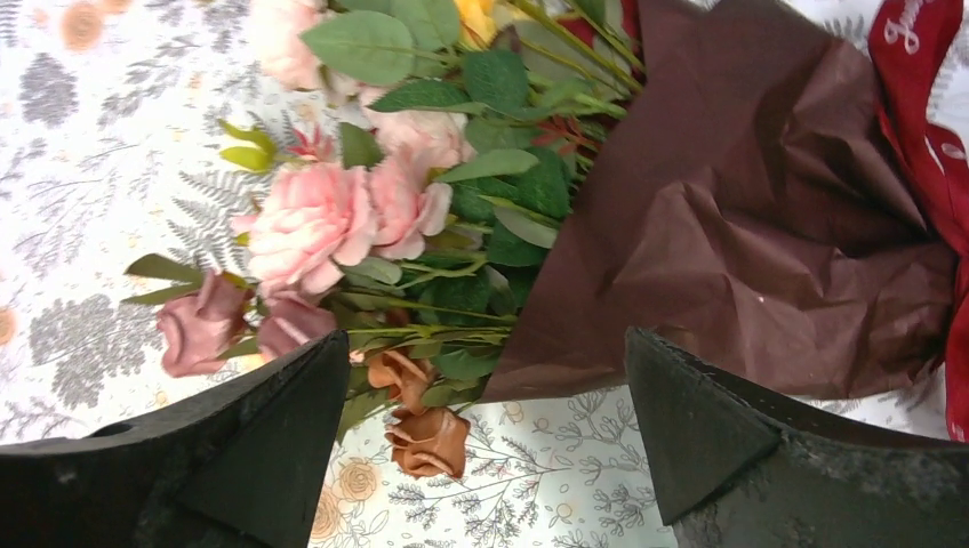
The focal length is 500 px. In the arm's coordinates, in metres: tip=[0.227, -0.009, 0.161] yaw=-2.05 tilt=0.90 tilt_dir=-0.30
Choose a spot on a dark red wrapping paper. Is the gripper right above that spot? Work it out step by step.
Dark red wrapping paper: pixel (749, 242)
Where the gripper would land: (532, 318)
Error right in the picture ≈ 0.096 m
Error up in the picture ≈ 0.034 m
Picture right, in the arm's axes = (cos(yaw), sin(yaw)) = (cos(-2.05), sin(-2.05)) = (-0.461, -0.887)
Picture up, in the arm's axes = (-sin(yaw), cos(yaw)) = (0.887, -0.461)
Move = error right · picture right + error up · picture up = 0.096 · (-0.461, -0.887) + 0.034 · (0.887, -0.461) = (-0.014, -0.101) m
New position = tip + move = (0.227, -0.009) + (-0.014, -0.101) = (0.213, -0.110) m
Length of the move = √((-0.014)² + (-0.101)²) = 0.102 m
Lined up (within 0.02 m)? 0.102 ≥ 0.02, so no
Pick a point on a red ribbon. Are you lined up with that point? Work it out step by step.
Red ribbon: pixel (917, 23)
Where the gripper would land: (532, 318)
Error right in the picture ≈ 0.167 m
Error up in the picture ≈ 0.128 m
Picture right, in the arm's axes = (cos(yaw), sin(yaw)) = (cos(-2.05), sin(-2.05)) = (-0.461, -0.887)
Picture up, in the arm's axes = (-sin(yaw), cos(yaw)) = (0.887, -0.461)
Move = error right · picture right + error up · picture up = 0.167 · (-0.461, -0.887) + 0.128 · (0.887, -0.461) = (0.037, -0.207) m
New position = tip + move = (0.227, -0.009) + (0.037, -0.207) = (0.264, -0.216) m
Length of the move = √(0.037² + (-0.207)²) = 0.210 m
Lined up (within 0.02 m)? 0.210 ≥ 0.02, so no
